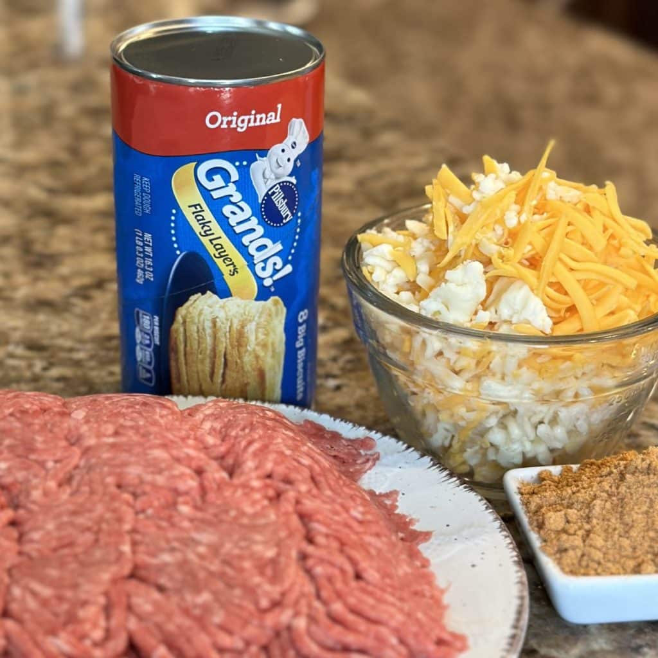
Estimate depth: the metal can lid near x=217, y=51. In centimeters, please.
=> 56 centimeters
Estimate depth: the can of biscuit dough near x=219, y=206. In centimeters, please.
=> 55 centimeters
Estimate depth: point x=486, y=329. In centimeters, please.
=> 54 centimeters
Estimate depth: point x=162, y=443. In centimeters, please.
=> 50 centimeters
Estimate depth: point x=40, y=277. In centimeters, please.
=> 75 centimeters
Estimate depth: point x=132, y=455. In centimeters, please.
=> 49 centimeters
